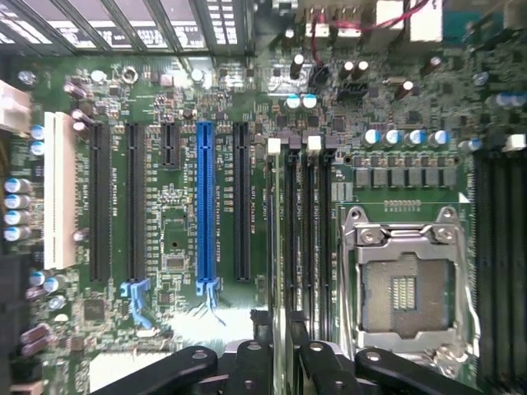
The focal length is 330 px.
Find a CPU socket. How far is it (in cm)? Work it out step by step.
Pixel: (407, 288)
Edge pixels: (409, 223), (409, 353)
Size in pixels = 353 - 223 = 130 px
True size ≈ 7.6 cm
Depth = focal length · true size / size in pixels = 330 · 7.6 / 130 = 19.3 cm
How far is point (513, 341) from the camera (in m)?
0.19
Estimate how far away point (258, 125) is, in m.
0.19
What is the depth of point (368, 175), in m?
0.19
